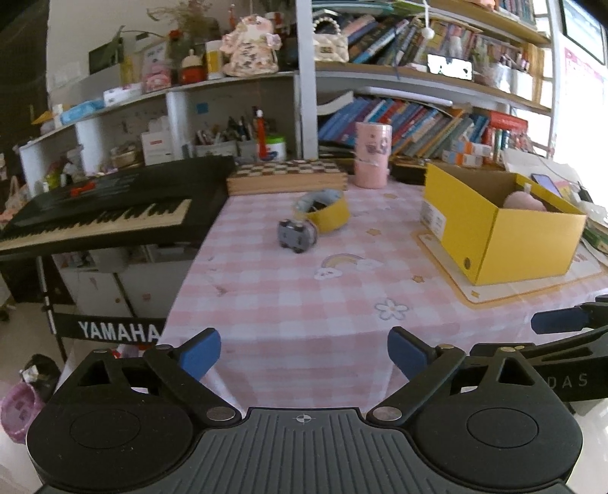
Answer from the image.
**Question:** Tell me how much more distant point (350, 170) is than point (141, 218). I need it in mm. Leave out the unit.
**Answer:** 217

**Question:** what is distance between point (206, 197) and point (312, 346)
I need it in mm. Leave out the unit.
**Answer:** 445

**Question:** What's the distance to point (101, 186) from the camera position, in mm? Leave out the unit.
**Answer:** 695

**Question:** Point (206, 197) and point (255, 297): which one is nearer to the camera?
**Answer:** point (255, 297)

**Question:** How far into the scene is point (292, 296), counting from the camera, in mm? Leave out the unit.
**Answer:** 351

**Question:** Range to point (312, 346), in mm? Leave out the unit.
**Answer:** 301

